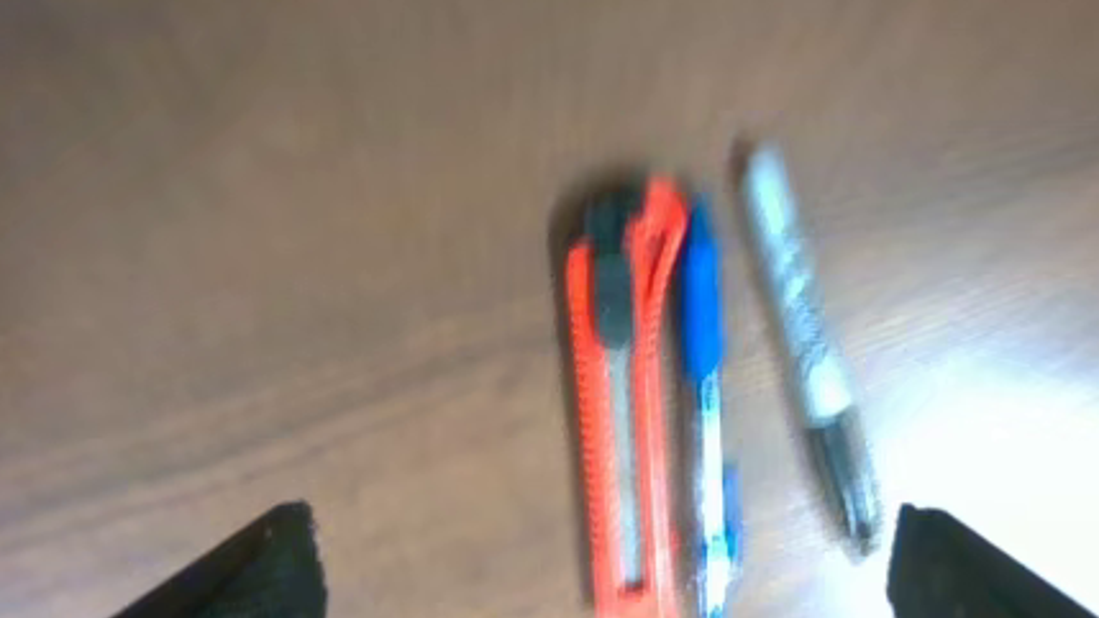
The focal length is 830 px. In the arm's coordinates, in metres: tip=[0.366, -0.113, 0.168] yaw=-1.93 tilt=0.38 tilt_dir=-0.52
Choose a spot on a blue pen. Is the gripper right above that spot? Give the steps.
Blue pen: pixel (703, 293)
Where the gripper would land: (581, 323)
Error right in the picture ≈ 0.038 m
Error up in the picture ≈ 0.010 m
Picture right, in the arm's axes = (cos(yaw), sin(yaw)) = (cos(-1.93), sin(-1.93)) = (-0.352, -0.936)
Picture up, in the arm's axes = (-sin(yaw), cos(yaw)) = (0.936, -0.352)
Move = error right × picture right + error up × picture up = 0.038 × (-0.352, -0.936) + 0.010 × (0.936, -0.352) = (-0.004, -0.039) m
New position = tip + move = (0.366, -0.113) + (-0.004, -0.039) = (0.362, -0.152) m
Length of the move = √((-0.004)² + (-0.039)²) = 0.039 m
Lined up (within 0.02 m)? 0.039 ≥ 0.02, so no
